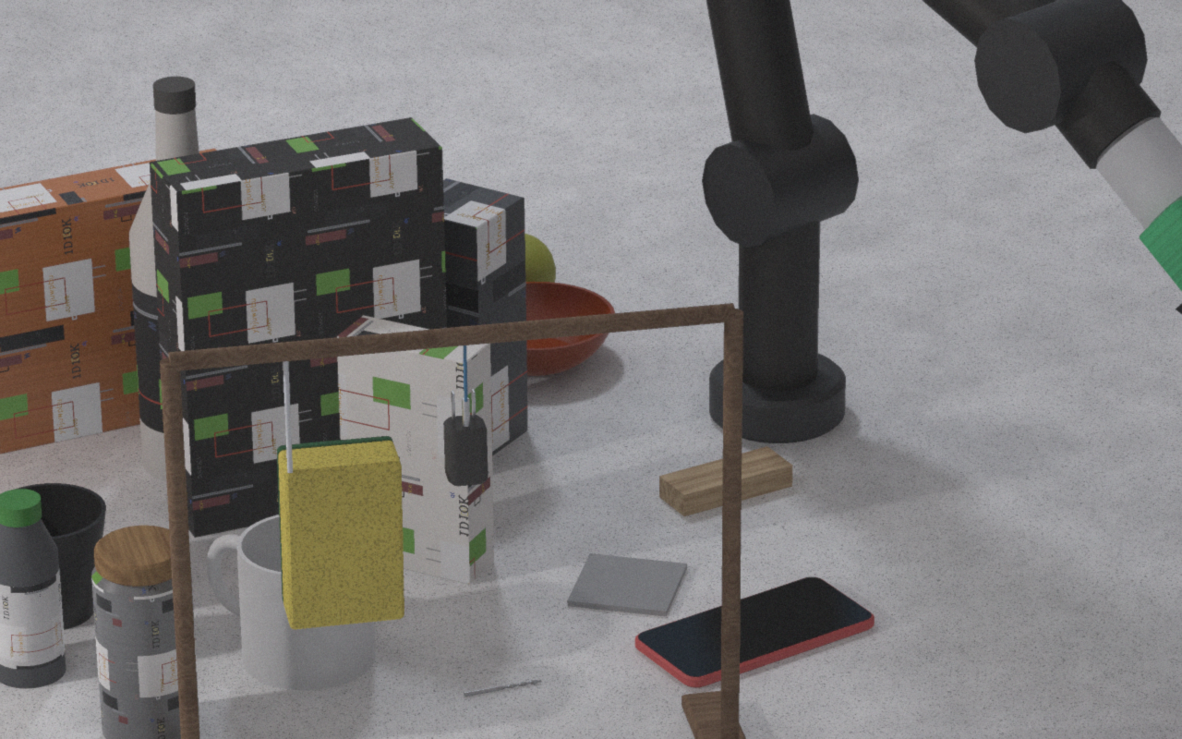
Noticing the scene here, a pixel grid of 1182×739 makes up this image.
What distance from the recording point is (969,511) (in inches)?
122.36

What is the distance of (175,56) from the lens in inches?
153.84

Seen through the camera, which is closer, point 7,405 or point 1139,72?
point 1139,72

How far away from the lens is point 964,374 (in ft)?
10.857

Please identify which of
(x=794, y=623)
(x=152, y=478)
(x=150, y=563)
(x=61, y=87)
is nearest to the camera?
(x=150, y=563)

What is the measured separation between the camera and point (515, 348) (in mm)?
3183

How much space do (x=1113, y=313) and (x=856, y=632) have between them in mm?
563

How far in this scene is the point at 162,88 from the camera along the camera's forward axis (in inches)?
120.03

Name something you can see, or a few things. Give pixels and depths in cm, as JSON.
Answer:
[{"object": "plug", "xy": [465, 445], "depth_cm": 264.5}]

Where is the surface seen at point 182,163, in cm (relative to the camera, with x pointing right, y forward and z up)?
(-28.6, 300.4, 14.4)

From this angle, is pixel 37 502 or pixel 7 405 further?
pixel 7 405

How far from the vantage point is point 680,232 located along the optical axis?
3552 mm

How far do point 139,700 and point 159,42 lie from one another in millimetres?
1265

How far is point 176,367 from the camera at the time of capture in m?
2.586

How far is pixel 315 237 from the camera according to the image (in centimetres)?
301.8

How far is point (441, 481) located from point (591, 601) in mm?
133

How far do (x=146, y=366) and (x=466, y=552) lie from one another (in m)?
0.296

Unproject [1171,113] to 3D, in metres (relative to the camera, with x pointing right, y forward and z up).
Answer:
(0.510, 3.774, 0.225)
